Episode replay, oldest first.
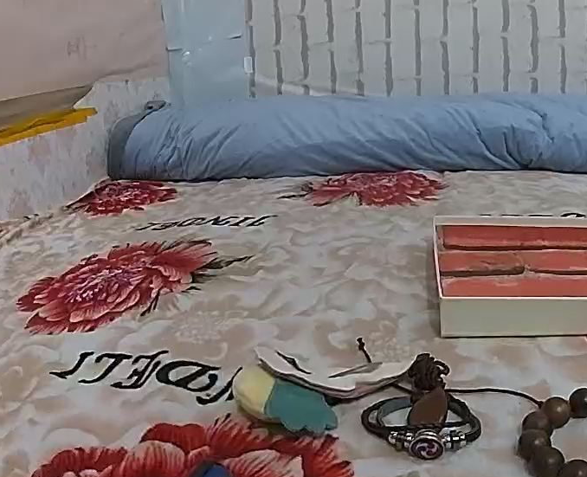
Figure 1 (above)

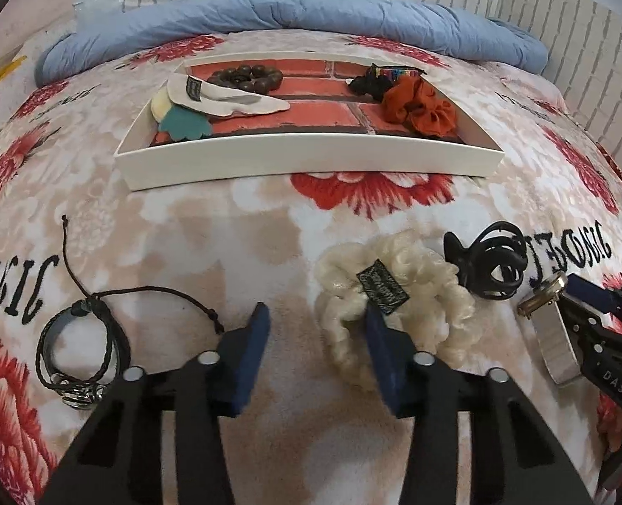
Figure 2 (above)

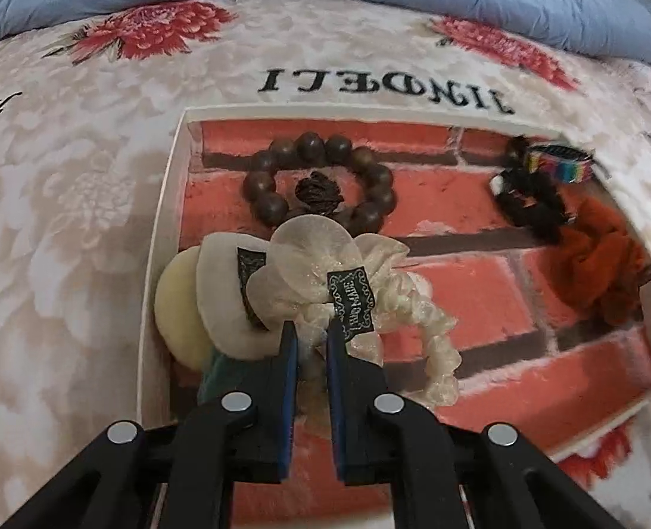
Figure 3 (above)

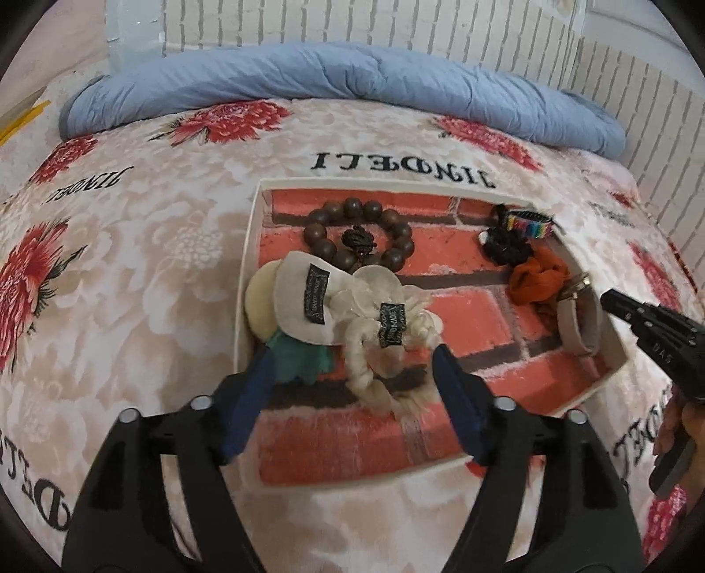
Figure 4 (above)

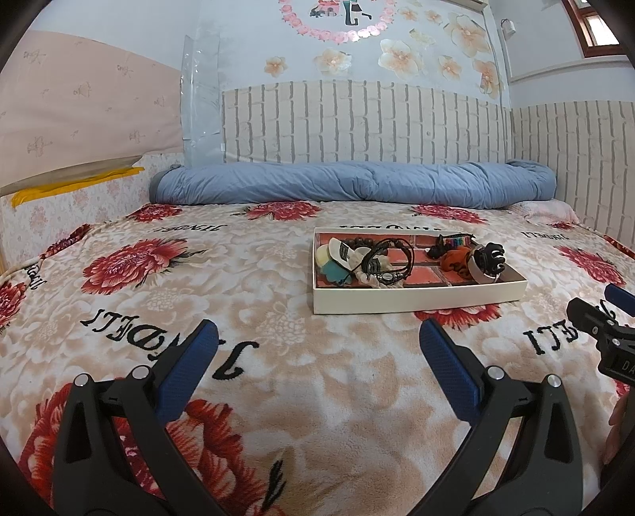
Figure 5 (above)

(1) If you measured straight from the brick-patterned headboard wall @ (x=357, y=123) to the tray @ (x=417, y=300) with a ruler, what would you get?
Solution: roughly 120.9 cm
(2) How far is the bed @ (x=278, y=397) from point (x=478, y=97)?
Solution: roughly 173.7 cm
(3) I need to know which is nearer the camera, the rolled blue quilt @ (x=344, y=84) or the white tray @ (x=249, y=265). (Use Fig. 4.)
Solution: the white tray
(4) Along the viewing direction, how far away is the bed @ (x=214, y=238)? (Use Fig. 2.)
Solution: roughly 14.8 cm
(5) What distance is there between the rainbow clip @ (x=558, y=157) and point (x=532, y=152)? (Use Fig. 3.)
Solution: roughly 2.4 cm
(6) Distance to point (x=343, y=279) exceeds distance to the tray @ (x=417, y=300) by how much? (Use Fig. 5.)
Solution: roughly 6.2 cm
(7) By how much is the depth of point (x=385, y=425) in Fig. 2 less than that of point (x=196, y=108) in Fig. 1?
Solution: 123.3 cm
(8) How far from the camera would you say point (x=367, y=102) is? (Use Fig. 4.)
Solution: roughly 56.6 cm
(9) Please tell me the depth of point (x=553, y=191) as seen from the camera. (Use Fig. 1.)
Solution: roughly 85.0 cm
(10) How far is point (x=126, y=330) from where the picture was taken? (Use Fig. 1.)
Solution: roughly 50.7 cm
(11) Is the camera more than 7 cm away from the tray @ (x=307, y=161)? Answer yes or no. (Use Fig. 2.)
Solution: yes
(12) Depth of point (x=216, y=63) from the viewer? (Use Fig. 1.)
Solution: roughly 158.9 cm
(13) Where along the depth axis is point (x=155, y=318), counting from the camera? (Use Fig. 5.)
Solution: roughly 25.6 cm
